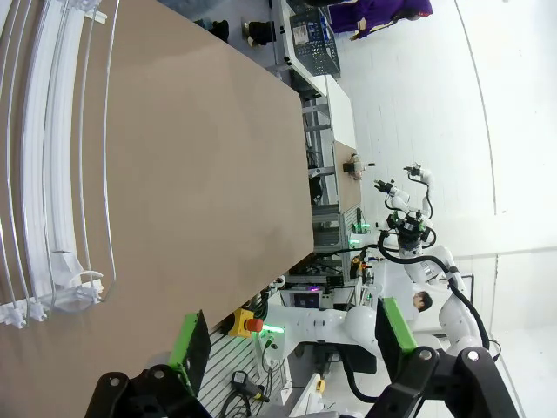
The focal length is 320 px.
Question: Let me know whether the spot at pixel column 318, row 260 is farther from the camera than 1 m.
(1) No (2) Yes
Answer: (2)

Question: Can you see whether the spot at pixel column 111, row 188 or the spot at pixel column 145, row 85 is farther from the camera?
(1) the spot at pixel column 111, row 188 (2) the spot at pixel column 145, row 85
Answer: (2)

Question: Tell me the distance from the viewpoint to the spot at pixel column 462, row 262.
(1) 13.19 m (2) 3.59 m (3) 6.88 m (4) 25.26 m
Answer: (2)

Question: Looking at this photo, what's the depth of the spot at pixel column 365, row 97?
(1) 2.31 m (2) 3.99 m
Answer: (2)

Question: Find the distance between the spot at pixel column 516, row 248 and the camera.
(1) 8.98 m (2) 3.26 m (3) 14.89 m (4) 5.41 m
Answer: (2)

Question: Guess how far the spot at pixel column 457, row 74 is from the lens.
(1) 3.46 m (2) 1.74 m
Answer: (1)

